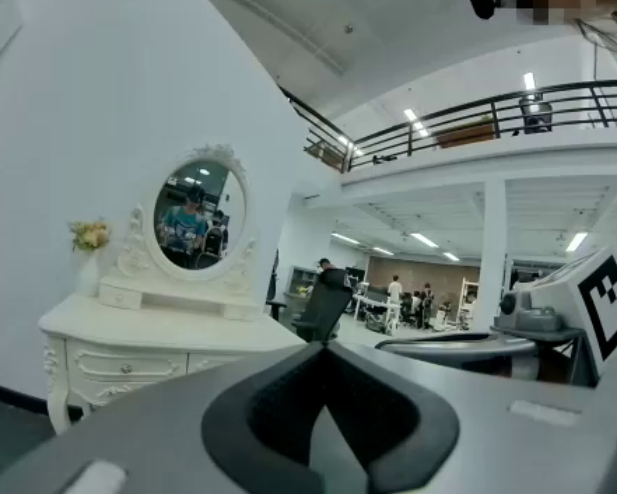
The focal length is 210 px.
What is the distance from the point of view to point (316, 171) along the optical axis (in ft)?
10.628

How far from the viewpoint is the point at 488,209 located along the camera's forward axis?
1704 millimetres

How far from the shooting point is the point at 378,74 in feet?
11.048

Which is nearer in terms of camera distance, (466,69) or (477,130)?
(477,130)

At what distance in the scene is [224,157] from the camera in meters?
1.002

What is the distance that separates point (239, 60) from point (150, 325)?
1450mm

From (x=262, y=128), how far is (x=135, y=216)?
2.694 feet

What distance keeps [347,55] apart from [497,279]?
15.404ft

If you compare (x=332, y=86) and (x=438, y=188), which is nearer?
(x=438, y=188)

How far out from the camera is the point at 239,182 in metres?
1.091

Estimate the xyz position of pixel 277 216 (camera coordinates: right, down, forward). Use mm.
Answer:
(-183, -183, 1238)

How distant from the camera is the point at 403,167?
256.8cm

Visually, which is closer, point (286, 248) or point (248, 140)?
point (248, 140)

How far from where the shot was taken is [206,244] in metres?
1.027

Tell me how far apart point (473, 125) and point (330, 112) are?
3.558m

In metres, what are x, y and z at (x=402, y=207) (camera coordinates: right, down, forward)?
(1.735, -0.732, 3.649)

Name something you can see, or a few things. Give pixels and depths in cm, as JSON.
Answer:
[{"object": "dressing table", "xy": [158, 335], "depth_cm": 60.2}]

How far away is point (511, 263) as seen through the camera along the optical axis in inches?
60.94
